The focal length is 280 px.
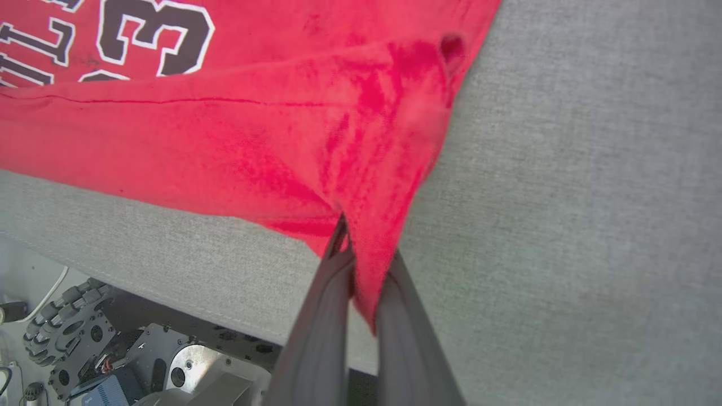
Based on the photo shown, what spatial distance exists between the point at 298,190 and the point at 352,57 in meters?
0.07

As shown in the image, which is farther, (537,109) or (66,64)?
(66,64)

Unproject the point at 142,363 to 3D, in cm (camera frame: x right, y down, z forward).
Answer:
(-33.4, 25.3, 40.9)

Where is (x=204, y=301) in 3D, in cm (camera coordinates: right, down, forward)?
(-9.7, 6.4, 17.0)

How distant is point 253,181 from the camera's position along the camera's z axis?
0.471 feet

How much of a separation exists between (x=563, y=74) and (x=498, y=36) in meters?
0.03

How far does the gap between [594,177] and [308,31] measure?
0.495ft

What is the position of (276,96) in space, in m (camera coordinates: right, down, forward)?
(-0.042, -0.052, 0.139)

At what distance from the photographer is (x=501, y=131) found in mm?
125

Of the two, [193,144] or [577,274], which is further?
[193,144]

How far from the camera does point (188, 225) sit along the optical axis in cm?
16.2

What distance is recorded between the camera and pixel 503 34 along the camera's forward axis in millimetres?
124

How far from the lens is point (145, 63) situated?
0.16 meters

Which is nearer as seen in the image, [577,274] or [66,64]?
[577,274]

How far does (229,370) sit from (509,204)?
0.42m

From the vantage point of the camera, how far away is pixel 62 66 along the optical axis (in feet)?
0.55

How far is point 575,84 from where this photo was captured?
119 millimetres

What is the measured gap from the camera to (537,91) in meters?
0.12

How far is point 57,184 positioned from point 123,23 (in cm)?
12.2

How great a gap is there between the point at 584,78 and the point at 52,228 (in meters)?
0.34

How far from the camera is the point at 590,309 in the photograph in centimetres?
12.2
